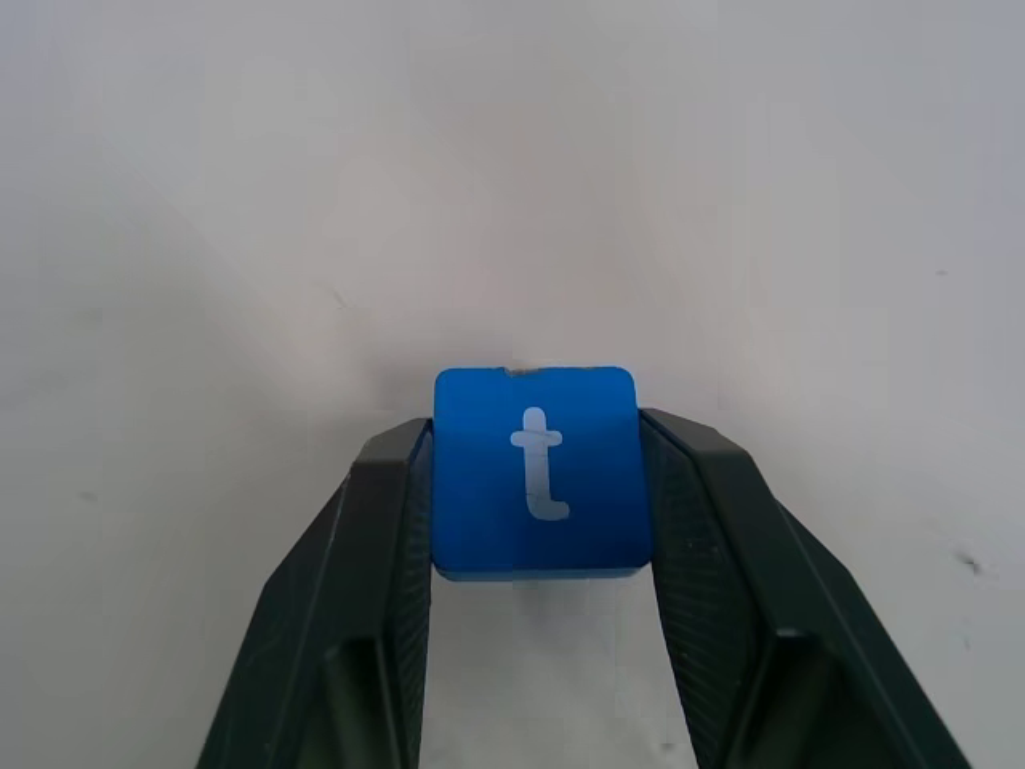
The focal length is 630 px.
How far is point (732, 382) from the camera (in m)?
0.128
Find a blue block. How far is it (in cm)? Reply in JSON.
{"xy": [538, 463], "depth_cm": 9.3}
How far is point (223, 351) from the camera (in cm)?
12.9
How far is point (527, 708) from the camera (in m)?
0.094
